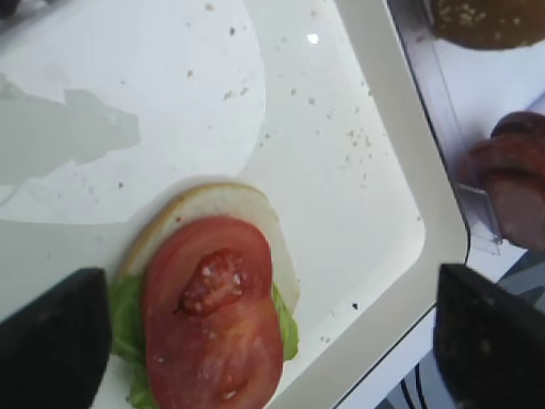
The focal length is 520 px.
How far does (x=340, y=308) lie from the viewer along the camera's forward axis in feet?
0.983

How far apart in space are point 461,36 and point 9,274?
212 millimetres

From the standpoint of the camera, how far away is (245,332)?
0.750ft

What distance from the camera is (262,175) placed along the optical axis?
0.816 ft

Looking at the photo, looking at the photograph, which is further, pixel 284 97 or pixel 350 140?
pixel 350 140

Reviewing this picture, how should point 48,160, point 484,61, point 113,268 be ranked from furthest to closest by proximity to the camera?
point 484,61 → point 113,268 → point 48,160

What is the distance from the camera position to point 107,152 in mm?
209

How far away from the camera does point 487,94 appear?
0.313 m

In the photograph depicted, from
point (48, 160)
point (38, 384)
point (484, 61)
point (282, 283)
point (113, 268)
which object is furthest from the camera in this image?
point (484, 61)

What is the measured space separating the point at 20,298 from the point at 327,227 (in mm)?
148

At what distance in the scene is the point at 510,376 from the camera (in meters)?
0.090

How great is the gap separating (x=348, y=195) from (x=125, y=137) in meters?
0.123

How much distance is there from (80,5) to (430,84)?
159 millimetres

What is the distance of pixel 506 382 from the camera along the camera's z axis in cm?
9.1

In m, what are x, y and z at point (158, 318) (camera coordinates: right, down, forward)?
(-0.045, 0.045, 0.207)

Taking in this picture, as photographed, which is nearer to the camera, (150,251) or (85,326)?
(85,326)

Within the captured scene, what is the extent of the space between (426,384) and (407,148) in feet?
1.003

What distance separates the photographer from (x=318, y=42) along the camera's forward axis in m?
0.243

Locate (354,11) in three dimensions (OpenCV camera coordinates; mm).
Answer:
(38, -90, 241)

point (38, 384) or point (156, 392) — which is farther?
point (156, 392)

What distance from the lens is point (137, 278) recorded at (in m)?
0.212

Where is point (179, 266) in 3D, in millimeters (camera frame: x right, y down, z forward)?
(-37, 25, 210)

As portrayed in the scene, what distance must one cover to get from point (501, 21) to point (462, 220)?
11.9 centimetres
